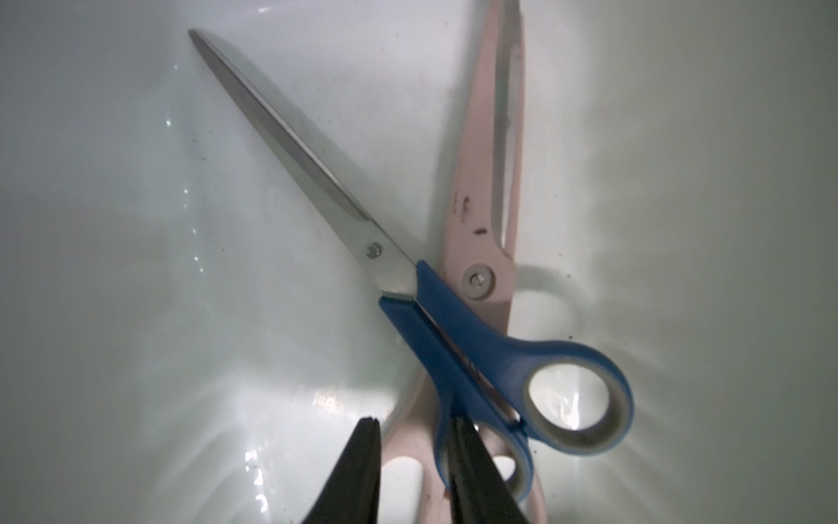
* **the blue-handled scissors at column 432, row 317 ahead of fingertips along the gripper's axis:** 1.0 centimetres.
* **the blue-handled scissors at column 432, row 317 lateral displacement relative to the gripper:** Right: 0.5 centimetres.
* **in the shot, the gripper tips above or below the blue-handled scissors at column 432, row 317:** Below.
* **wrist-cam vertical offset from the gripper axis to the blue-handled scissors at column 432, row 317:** Up: 3.5 centimetres.
